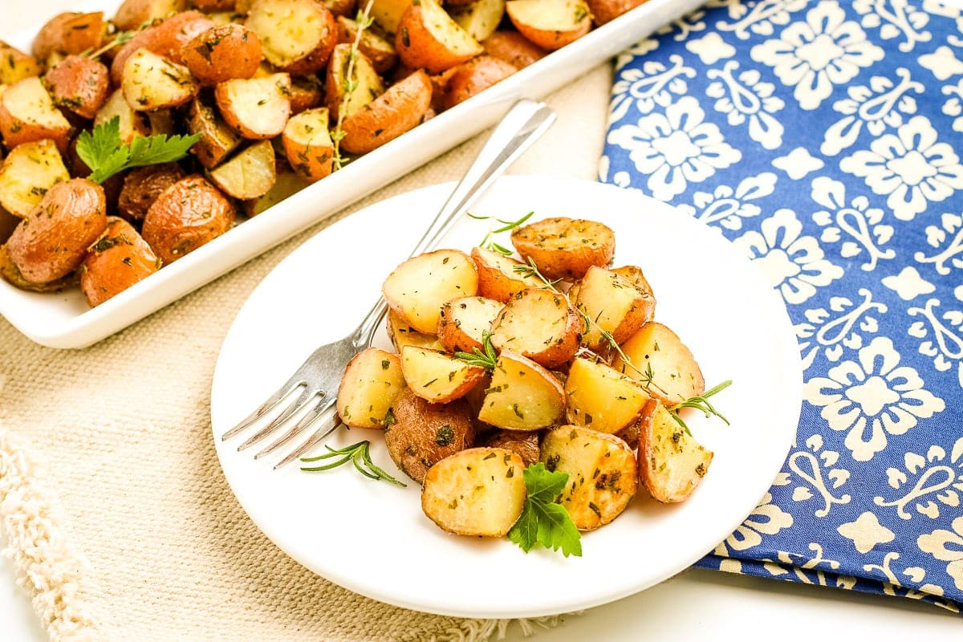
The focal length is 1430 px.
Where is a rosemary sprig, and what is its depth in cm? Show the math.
Position in the image: (355, 458)
Endpoints: (302, 457), (405, 484)
Span in pixels = √((405 - 302)² + (484 - 457)²) = 106 px
True span ≈ 3.8 cm
Depth = focal length · true span / span in pixels = 1430 · 3.8 / 106 = 51.3 cm
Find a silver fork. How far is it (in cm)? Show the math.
Position in the image: (340, 351)
Endpoints: (256, 457), (539, 105)
Span in pixels = √((539 - 256)² + (457 - 105)²) = 452 px
True span ≈ 17.6 cm
Depth = focal length · true span / span in pixels = 1430 · 17.6 / 452 = 55.7 cm
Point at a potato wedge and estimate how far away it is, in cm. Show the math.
Position in the image: (476, 492)
Endpoints: (422, 503), (524, 481)
Span in pixels = √((524 - 422)² + (503 - 481)²) = 104 px
True span ≈ 3.5 cm
Depth = focal length · true span / span in pixels = 1430 · 3.5 / 104 = 48.1 cm
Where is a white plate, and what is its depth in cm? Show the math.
Position in the image: (394, 518)
Endpoints: (216, 440), (798, 373)
Span in pixels = √((798 - 216)² + (440 - 373)²) = 586 px
True span ≈ 20.9 cm
Depth = focal length · true span / span in pixels = 1430 · 20.9 / 586 = 51.0 cm
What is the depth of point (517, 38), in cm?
67.4
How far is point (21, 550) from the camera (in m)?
0.53
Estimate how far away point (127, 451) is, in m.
0.56
